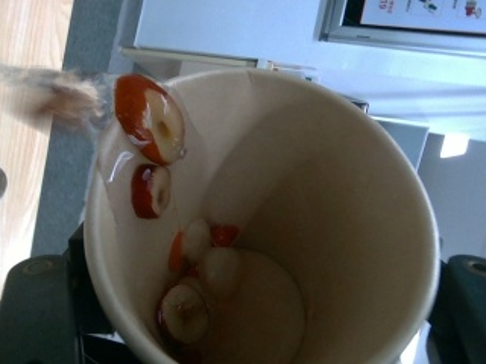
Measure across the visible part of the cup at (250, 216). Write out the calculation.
Physical size ≈ 7.6 cm
Endpoints: (85, 216), (433, 216)
Apparent size = 433 - 85 = 348 px
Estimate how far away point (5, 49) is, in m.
0.374
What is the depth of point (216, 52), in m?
1.477
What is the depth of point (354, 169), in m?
0.093
